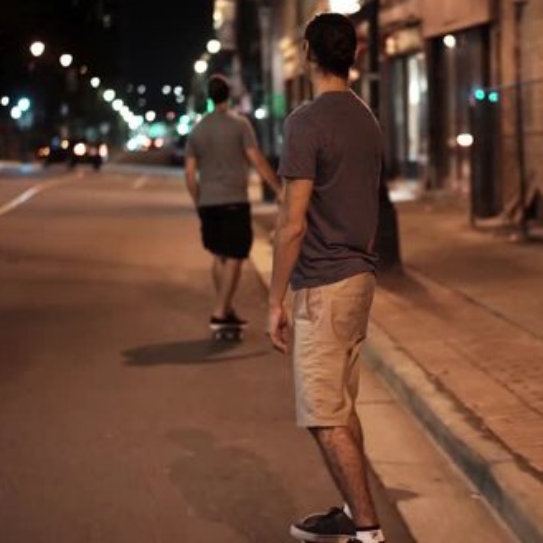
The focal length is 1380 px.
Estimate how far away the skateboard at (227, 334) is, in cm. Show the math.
Edge pixels: (212, 333), (242, 334)
Actual span ≈ 23.8 cm
Span in the image = √((242 − 212)² + (334 − 333)²) = 30 px
Distance = focal length × actual span / span in the image = 1380 × 23.8 / 30 = 1094.8 cm
